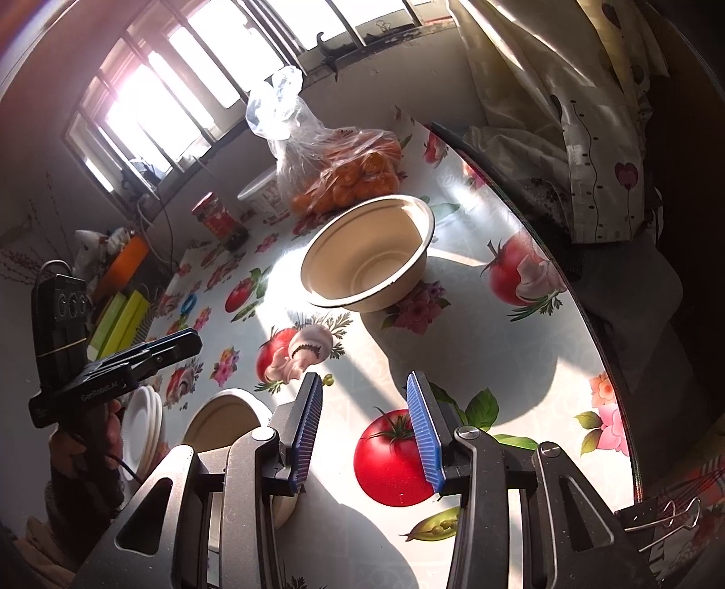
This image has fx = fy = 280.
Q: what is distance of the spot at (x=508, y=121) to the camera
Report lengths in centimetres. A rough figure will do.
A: It's about 43cm away.
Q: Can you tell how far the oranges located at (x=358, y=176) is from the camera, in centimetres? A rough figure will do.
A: It's roughly 36cm from the lens.
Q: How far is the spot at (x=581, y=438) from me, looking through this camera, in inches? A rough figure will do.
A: Estimated at 4in.
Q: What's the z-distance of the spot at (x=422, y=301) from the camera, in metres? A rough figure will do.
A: 0.23m from the camera.
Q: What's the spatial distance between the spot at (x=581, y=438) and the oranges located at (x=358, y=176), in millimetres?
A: Just about 388mm.
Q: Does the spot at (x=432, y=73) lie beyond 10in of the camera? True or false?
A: True
